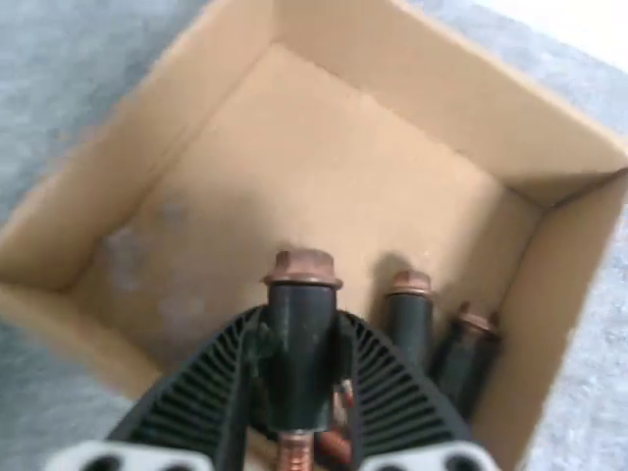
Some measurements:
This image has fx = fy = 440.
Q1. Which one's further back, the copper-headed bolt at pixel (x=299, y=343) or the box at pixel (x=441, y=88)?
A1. I think the box.

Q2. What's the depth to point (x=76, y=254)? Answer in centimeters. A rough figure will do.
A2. It's 15cm away.

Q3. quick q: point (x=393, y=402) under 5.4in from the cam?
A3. yes

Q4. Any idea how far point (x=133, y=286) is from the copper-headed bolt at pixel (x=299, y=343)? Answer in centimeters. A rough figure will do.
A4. About 8cm apart.

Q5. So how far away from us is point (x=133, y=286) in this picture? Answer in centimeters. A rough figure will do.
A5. 17cm from the camera.

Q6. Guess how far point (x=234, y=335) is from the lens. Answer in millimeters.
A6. Maybe 112mm.

